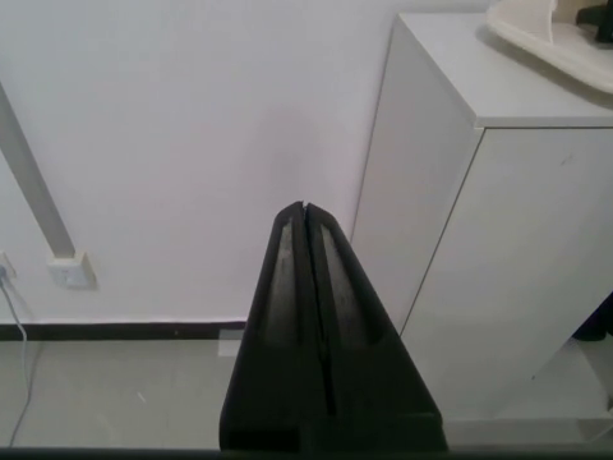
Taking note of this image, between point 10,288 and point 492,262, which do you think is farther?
point 10,288

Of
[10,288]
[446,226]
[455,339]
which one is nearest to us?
[446,226]

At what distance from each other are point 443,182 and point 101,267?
79.3cm

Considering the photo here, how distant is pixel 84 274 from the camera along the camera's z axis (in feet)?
2.959

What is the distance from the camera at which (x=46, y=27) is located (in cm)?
58.3

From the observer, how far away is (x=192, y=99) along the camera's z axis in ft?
2.231

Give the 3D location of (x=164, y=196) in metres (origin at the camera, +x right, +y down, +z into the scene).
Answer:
(-0.285, -0.067, 0.807)

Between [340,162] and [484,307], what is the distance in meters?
0.353

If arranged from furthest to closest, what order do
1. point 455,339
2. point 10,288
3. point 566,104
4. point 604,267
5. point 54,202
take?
point 10,288
point 54,202
point 455,339
point 604,267
point 566,104

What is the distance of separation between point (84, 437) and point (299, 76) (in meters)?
0.942

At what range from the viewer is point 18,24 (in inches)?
22.72

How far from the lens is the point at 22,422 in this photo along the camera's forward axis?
3.143ft

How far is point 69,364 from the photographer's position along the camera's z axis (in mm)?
1062

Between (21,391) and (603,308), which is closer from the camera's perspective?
(603,308)

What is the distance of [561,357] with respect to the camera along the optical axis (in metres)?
1.029

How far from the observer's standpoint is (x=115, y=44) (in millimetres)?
610

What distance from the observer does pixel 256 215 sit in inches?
33.91

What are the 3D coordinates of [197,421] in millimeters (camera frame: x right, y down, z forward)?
(-274, 475, 1006)

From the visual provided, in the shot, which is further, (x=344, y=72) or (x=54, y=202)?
(x=54, y=202)

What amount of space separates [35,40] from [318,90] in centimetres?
44.1

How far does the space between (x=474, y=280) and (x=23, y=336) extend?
1099mm

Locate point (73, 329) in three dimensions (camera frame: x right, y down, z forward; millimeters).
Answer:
(-636, 270, 1075)

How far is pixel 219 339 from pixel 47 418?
46.4cm
